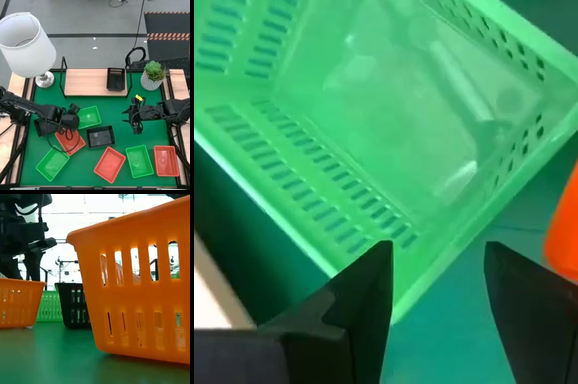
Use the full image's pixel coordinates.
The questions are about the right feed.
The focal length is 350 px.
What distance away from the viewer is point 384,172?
19.0 centimetres

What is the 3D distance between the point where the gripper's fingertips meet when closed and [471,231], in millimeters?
13

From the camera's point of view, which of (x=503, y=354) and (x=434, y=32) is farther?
(x=503, y=354)

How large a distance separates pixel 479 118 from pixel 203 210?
0.750ft

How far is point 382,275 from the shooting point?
8.0 centimetres

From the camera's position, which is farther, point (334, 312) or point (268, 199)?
point (268, 199)

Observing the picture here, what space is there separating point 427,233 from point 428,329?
0.060 metres

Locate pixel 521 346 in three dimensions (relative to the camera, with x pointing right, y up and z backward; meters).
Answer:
(0.033, -0.037, -0.080)

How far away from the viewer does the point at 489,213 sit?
0.361 ft

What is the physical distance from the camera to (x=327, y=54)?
187 mm

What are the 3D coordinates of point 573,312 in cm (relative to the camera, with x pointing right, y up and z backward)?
(3.4, -2.2, -5.9)

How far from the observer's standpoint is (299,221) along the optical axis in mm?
161

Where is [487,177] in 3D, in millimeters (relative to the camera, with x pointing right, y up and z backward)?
(48, 7, -158)

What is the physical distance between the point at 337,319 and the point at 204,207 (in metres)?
0.255

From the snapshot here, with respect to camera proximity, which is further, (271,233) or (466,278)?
(271,233)

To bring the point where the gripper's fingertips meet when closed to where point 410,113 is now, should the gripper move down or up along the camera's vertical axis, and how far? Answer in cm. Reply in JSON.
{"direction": "up", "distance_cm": 5.9}

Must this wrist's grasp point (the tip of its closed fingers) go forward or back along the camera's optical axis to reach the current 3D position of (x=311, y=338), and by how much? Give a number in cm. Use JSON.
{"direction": "back", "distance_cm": 6.6}

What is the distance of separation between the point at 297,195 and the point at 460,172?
0.262ft

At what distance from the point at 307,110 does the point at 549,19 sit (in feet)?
0.437

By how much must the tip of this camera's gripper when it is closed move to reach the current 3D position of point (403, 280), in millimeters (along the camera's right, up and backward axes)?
(-12, -16, -32)

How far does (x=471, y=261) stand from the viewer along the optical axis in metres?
0.172

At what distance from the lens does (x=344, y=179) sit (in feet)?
0.625

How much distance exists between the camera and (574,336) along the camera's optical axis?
0.058m

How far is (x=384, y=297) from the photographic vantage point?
8.2 centimetres

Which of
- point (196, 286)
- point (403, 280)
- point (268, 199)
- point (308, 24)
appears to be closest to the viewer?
point (403, 280)

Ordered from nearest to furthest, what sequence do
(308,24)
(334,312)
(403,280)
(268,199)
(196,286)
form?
(334,312)
(403,280)
(268,199)
(308,24)
(196,286)

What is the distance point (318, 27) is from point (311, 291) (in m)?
0.164
